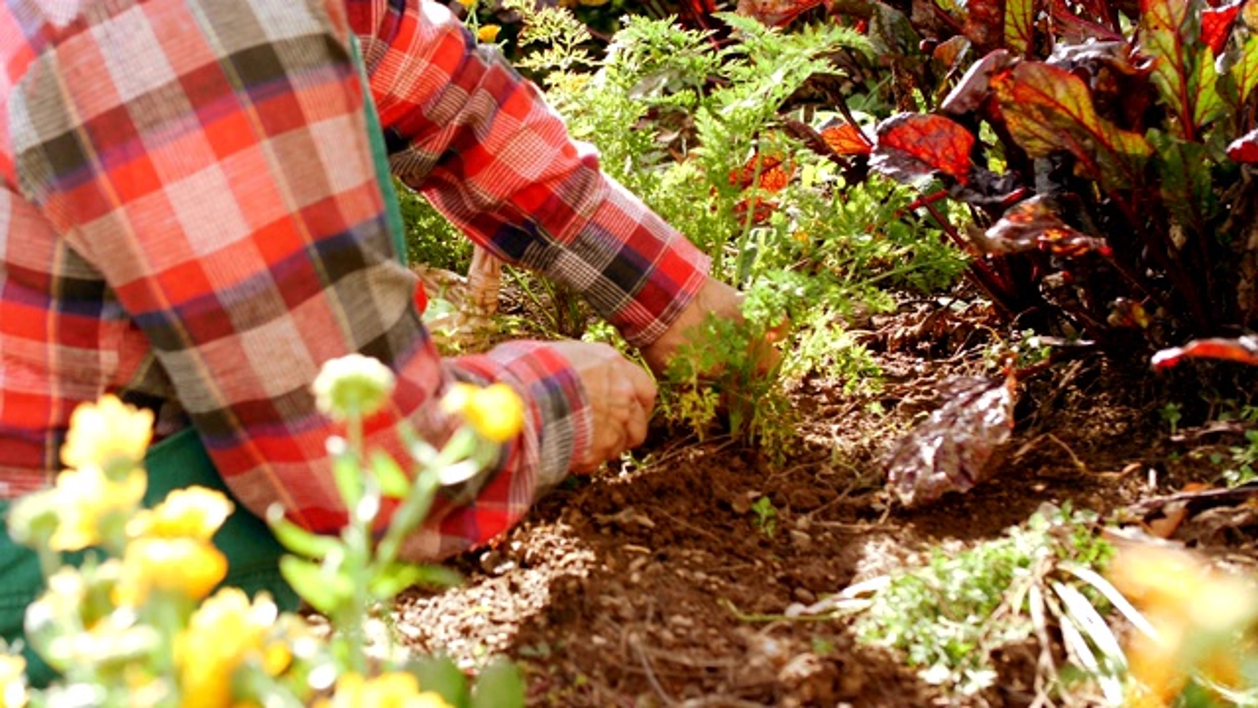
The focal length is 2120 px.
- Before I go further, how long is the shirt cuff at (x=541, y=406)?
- Estimated 0.4 ft.
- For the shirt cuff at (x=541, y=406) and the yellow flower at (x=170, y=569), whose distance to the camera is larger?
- The shirt cuff.
